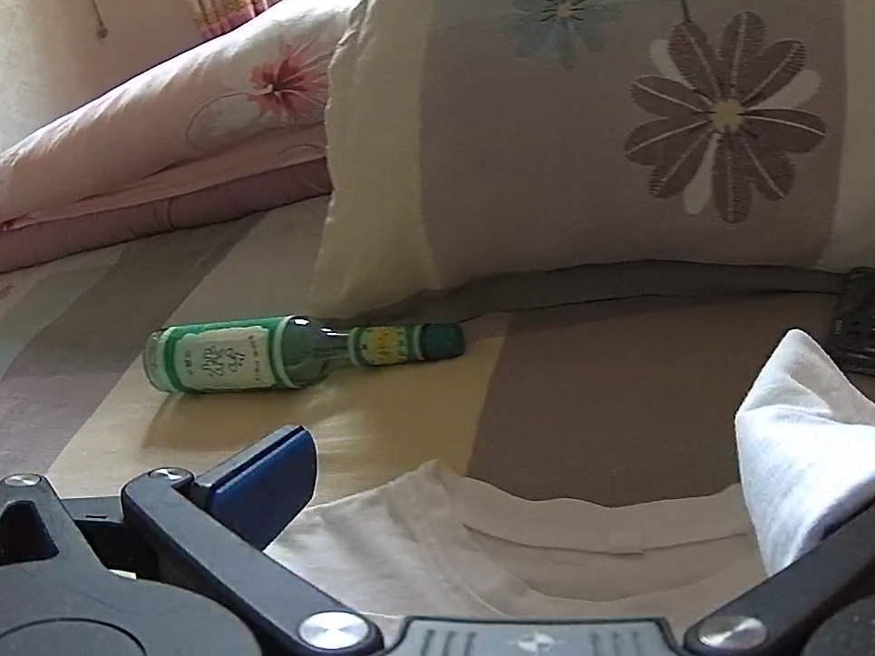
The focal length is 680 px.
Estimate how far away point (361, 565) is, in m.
0.281
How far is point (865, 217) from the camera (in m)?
0.318
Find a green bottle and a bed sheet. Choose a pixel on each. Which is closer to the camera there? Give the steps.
Green bottle: pixel (284, 350), depth ≈ 40.7 cm
Bed sheet: pixel (606, 403), depth ≈ 33.4 cm
Comparison: 33.4 < 40.7
Closer to the camera: bed sheet
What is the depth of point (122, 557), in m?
0.073
